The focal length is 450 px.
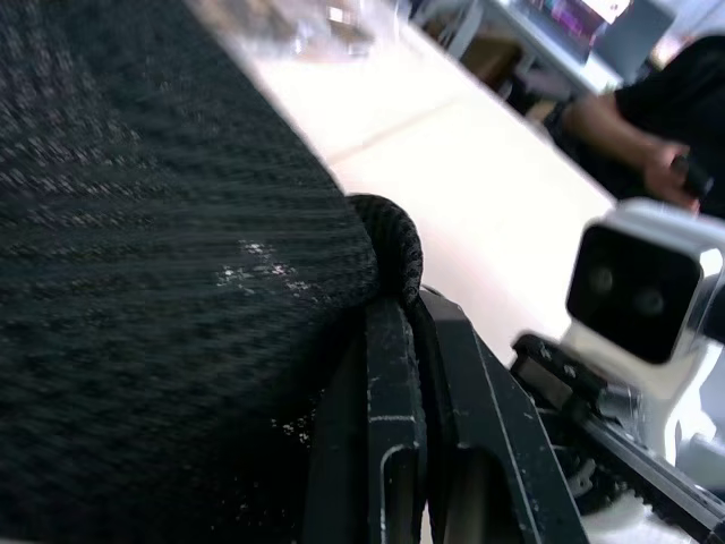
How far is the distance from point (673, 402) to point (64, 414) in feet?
0.502

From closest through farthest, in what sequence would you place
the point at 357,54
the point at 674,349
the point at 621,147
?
the point at 674,349 < the point at 357,54 < the point at 621,147

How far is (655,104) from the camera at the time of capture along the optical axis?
0.888 metres

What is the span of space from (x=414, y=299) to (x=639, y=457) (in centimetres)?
8.0

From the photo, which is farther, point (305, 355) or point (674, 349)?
point (674, 349)

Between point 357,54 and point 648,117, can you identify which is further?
point 648,117

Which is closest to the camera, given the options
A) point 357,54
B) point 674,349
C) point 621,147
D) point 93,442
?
point 93,442

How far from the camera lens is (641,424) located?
13.4cm

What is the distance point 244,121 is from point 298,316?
3.7 centimetres

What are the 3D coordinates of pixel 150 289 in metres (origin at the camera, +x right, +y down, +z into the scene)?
(-0.030, 0.002, 0.063)

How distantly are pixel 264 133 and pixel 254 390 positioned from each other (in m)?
0.047

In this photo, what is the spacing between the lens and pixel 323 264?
0.081 m

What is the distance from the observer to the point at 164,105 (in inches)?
2.76

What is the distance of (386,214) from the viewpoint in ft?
0.330

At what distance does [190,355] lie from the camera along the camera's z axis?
66 millimetres

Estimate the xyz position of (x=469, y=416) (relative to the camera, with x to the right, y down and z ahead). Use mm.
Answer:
(14, 19, 60)

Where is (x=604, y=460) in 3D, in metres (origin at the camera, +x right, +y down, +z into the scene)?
(0.066, 0.052, 0.122)

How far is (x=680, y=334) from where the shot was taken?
0.397 feet

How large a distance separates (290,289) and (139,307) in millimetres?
25

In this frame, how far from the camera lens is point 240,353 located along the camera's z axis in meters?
0.071

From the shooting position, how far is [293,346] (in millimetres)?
78

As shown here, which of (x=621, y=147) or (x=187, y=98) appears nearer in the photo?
(x=187, y=98)

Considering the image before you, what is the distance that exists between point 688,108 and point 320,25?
0.786 meters
